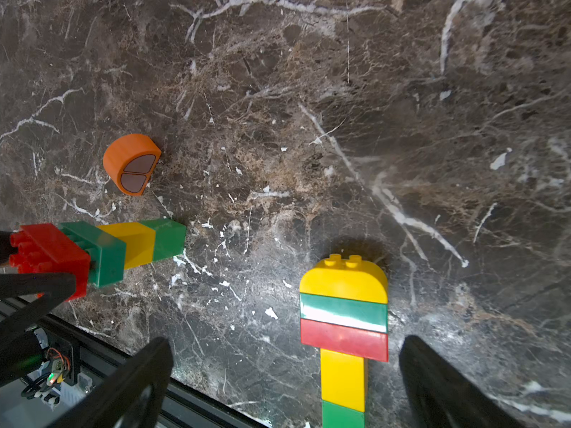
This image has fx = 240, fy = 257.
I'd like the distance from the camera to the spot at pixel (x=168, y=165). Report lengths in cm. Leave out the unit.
28.1

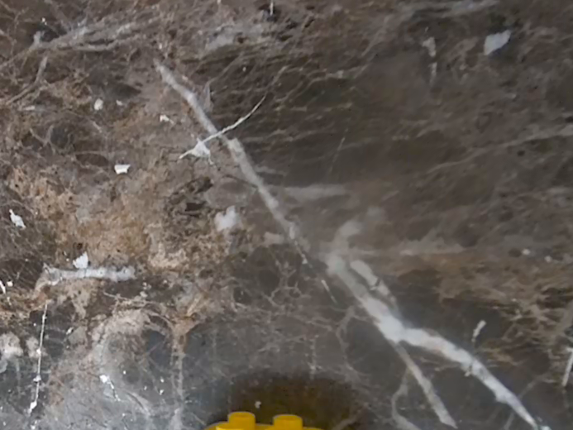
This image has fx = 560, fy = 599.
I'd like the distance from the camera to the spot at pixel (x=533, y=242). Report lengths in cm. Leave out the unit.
19.4

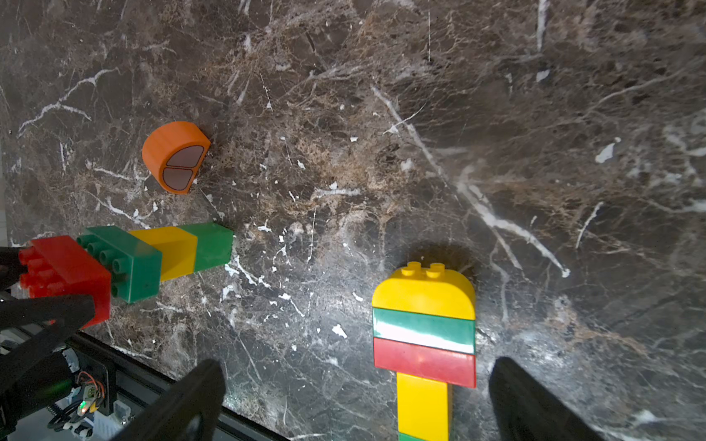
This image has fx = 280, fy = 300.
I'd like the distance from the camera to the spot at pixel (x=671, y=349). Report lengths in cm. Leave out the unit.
15.0

